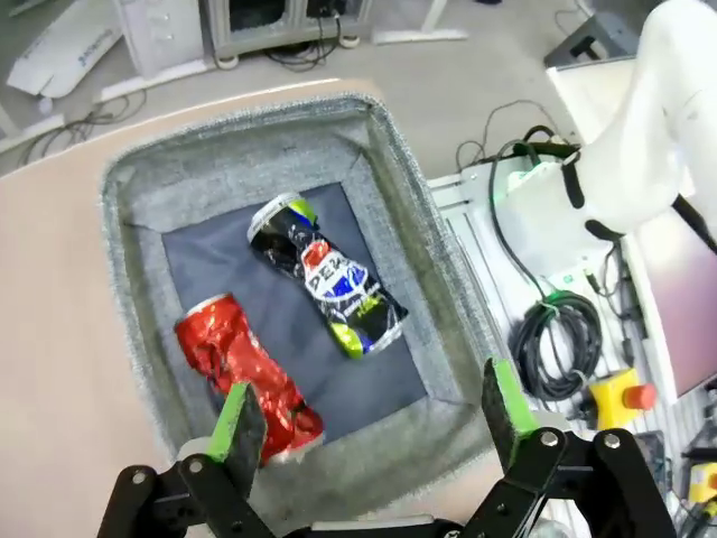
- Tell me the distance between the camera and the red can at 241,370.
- approx. 10.2 in
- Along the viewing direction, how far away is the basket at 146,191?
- approx. 11.5 in
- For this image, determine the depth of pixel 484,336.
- approx. 10.5 in
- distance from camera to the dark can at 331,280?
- approx. 11.2 in
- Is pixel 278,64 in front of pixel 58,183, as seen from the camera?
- no
